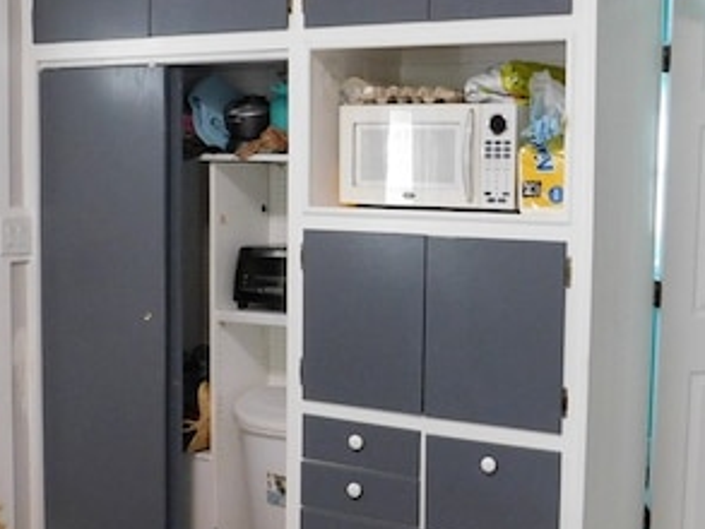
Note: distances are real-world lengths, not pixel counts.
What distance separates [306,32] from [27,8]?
110 centimetres

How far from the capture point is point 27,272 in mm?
3362

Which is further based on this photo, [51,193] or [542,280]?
[51,193]

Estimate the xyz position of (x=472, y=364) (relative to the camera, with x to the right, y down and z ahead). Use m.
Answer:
(0.32, 0.26, 2.57)

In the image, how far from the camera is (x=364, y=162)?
8.99ft

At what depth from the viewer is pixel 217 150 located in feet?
10.7

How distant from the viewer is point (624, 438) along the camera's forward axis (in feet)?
9.09

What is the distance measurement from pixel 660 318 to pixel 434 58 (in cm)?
108

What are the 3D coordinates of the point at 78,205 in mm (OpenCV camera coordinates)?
(-894, -194, 3237)

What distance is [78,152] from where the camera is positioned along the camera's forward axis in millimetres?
3219

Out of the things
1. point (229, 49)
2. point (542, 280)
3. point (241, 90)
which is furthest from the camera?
point (241, 90)

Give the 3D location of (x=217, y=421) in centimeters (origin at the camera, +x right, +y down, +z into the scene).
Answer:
(-45, 53, 329)

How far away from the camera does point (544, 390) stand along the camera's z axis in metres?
2.47

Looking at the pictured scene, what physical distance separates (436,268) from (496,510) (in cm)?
66

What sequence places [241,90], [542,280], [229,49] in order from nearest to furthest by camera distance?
[542,280] → [229,49] → [241,90]

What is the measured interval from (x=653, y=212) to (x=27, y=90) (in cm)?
207

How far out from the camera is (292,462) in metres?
2.88

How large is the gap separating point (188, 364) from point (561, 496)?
1.48 m

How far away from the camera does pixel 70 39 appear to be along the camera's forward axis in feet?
10.5

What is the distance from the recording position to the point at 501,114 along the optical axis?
2.53m

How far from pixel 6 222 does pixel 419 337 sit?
150cm

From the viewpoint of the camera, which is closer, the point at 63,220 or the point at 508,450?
the point at 508,450

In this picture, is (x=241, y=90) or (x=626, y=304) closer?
(x=626, y=304)
